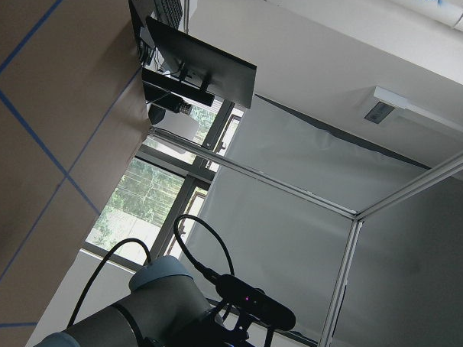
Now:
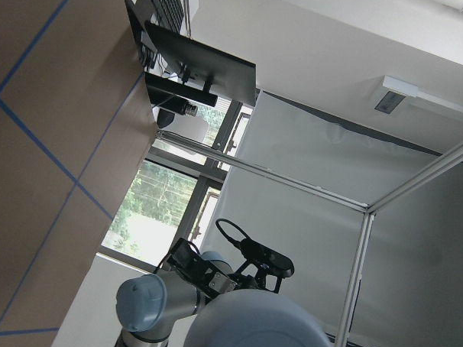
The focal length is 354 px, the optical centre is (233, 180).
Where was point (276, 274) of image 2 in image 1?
moved
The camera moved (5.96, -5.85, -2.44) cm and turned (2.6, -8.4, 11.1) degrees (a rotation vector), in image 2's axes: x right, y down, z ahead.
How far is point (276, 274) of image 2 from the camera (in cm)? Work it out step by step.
In image 1: it moved, so can't triangulate
Estimated depth ≈ 63.0 cm
